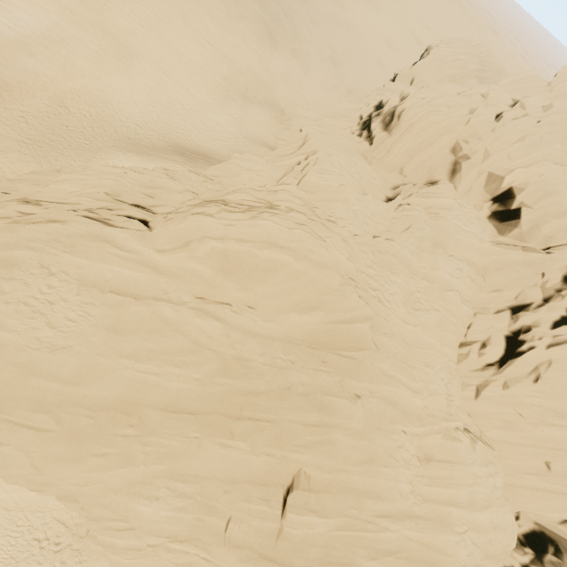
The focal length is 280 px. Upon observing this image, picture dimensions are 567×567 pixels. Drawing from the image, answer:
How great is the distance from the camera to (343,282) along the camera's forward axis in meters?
13.0

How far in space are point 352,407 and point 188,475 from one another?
9.34 m

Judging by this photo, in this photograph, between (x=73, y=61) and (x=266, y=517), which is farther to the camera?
(x=73, y=61)

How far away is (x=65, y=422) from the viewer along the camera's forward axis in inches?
451

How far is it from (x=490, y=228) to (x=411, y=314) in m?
11.0

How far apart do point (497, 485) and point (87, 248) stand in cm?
2270

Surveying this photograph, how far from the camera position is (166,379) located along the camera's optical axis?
41.6 ft

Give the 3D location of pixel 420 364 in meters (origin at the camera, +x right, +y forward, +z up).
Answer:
(7.85, 16.25, -4.65)

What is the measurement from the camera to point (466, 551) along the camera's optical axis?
12.6 meters

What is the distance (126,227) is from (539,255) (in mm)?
23918

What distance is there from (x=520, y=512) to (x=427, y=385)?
38.4ft

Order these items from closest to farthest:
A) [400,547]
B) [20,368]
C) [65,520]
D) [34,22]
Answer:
[20,368], [400,547], [65,520], [34,22]

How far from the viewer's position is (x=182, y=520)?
46.8 ft

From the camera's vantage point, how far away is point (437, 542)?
41.7 ft

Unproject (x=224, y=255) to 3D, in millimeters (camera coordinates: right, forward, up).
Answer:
(-2495, 12008, 1182)

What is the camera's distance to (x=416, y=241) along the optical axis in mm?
17734

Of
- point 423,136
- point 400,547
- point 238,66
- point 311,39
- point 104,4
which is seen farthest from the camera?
point 311,39

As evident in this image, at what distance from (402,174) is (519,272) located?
1198cm

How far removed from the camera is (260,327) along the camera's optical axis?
13188mm

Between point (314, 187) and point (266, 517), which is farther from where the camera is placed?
point (314, 187)

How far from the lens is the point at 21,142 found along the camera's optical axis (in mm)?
21891

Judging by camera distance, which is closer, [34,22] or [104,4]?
[34,22]

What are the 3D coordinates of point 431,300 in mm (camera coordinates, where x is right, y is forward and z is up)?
(9005, 17203, -1048)
